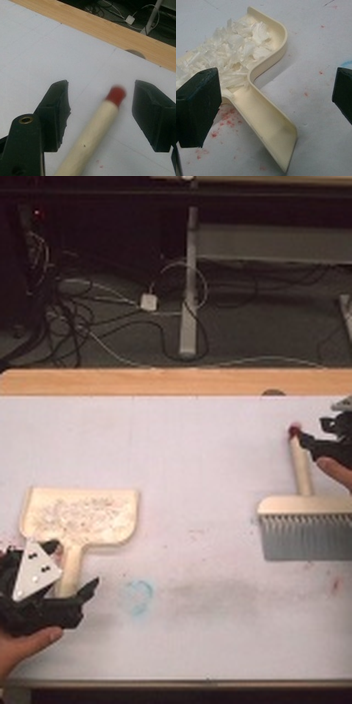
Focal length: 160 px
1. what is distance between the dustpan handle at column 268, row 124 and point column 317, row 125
Approximately 1.7 in.
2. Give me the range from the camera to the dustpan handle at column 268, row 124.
Approximately 5.6 in.
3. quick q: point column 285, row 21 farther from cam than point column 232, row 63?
Yes.
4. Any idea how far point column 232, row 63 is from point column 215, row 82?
Approximately 2.9 in.
